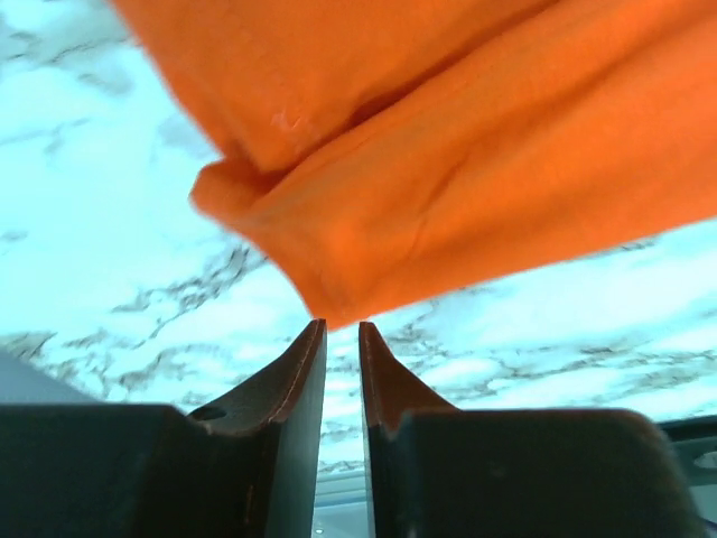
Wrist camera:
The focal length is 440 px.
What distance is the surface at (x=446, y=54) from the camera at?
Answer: 4.4 inches.
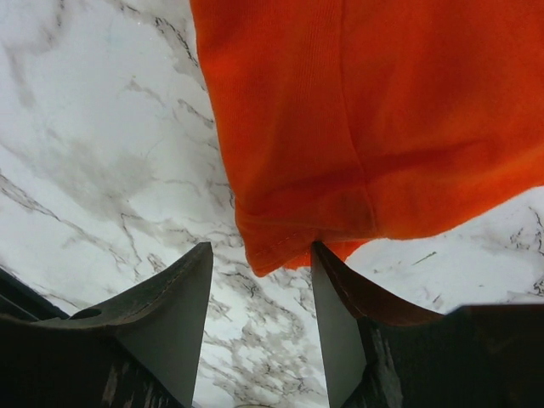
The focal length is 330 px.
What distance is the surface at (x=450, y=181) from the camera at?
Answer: 4.8 inches.
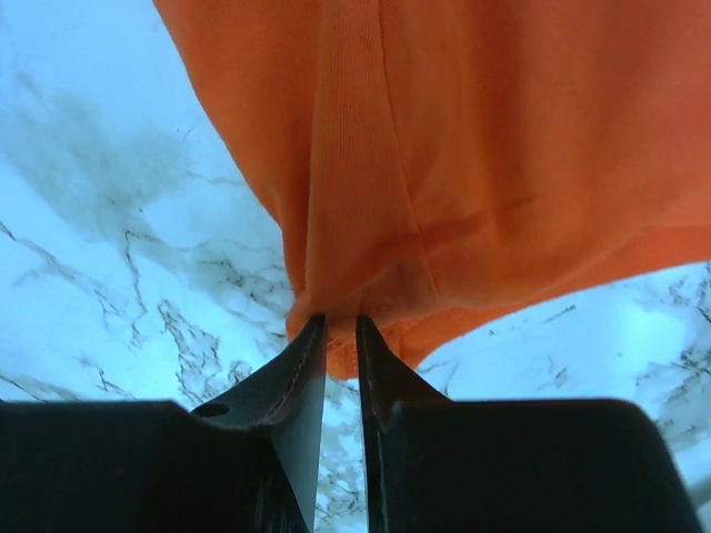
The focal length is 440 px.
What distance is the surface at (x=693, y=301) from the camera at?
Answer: 6.1 inches.
